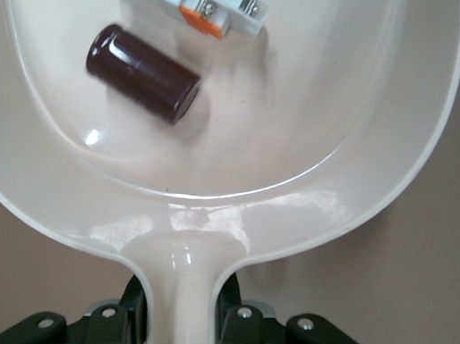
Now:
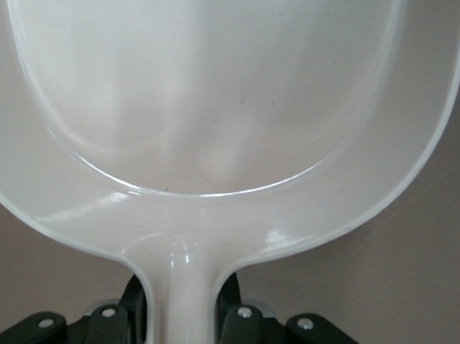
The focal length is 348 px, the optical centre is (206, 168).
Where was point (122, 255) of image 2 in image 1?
moved
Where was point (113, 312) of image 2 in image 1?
on the gripper
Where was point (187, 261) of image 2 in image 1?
moved
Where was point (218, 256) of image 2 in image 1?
moved
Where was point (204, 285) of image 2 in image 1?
moved
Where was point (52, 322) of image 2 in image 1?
on the gripper
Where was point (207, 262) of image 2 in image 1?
moved
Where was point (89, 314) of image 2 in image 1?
on the gripper
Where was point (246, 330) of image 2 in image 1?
on the gripper
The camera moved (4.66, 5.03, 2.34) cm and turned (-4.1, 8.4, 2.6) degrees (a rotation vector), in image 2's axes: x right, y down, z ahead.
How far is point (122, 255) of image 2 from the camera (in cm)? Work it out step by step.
In image 1: it moved, so can't triangulate
Depth ≈ 15.1 cm
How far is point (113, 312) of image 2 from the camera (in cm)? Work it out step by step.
In image 1: it moves with the camera, so can't triangulate
Depth ≈ 11.8 cm
